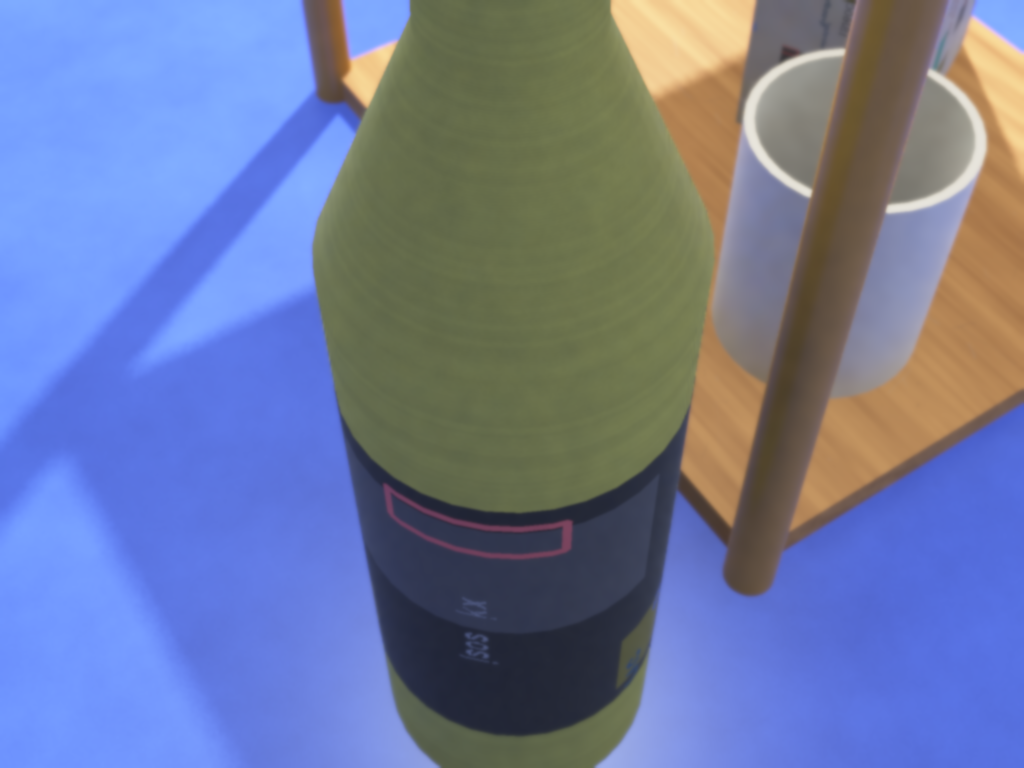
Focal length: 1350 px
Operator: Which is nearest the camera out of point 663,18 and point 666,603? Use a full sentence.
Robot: Of point 663,18 and point 666,603, the camera is closer to point 666,603.
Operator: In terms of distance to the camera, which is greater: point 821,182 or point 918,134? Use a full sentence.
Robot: Of the pair point 821,182 and point 918,134, the one farther out is point 918,134.
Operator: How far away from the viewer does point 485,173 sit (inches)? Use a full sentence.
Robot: Point 485,173 is at a depth of 8.4 in.
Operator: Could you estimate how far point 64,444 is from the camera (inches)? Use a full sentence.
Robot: The distance between the lens and point 64,444 is 17.9 in.
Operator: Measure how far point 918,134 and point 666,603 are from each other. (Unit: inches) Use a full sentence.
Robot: Taking depth into account, point 918,134 and point 666,603 are 6.6 in apart.
